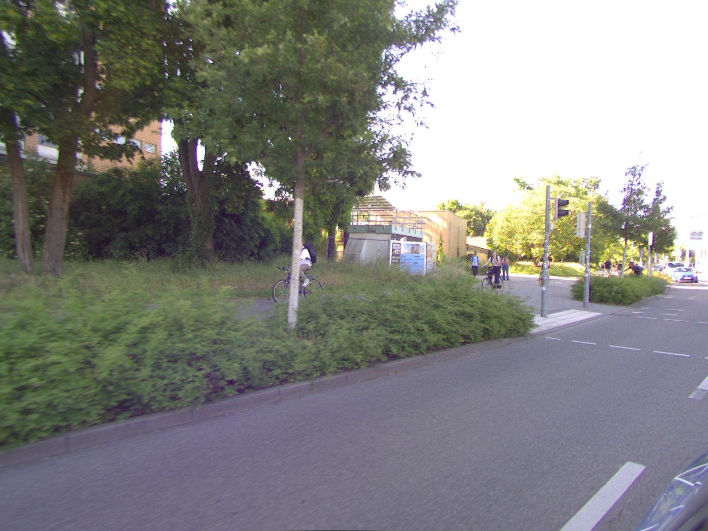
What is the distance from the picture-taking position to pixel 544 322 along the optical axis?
10.9 m

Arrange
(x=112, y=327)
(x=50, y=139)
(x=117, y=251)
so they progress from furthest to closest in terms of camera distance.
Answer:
(x=117, y=251) → (x=50, y=139) → (x=112, y=327)

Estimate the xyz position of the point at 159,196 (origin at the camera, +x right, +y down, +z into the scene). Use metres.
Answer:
(-9.14, -3.13, 20.27)

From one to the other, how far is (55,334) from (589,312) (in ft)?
44.2

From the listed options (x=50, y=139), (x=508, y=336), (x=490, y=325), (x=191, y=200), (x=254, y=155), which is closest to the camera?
(x=254, y=155)

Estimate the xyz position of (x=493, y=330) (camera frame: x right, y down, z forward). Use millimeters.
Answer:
(2486, 1118, 7980)

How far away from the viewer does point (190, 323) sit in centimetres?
472

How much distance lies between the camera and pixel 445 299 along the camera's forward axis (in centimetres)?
765

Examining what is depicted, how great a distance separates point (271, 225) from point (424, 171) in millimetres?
19950

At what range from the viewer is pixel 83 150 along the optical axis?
412 inches

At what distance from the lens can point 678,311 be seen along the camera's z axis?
46.9ft

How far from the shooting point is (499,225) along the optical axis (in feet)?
131

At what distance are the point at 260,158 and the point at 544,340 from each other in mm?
6355

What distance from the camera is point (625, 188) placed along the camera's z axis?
65.2ft

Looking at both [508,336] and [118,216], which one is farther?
[118,216]

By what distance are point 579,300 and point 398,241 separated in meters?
8.22

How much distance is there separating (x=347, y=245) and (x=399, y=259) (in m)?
5.51

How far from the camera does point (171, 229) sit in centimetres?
2089

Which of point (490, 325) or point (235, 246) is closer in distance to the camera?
point (490, 325)

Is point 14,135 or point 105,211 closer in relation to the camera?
point 14,135

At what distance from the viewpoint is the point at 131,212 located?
19737 millimetres

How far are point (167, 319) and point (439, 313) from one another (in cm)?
408

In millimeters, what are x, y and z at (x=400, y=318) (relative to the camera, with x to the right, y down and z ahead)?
(706, 778, 6725)
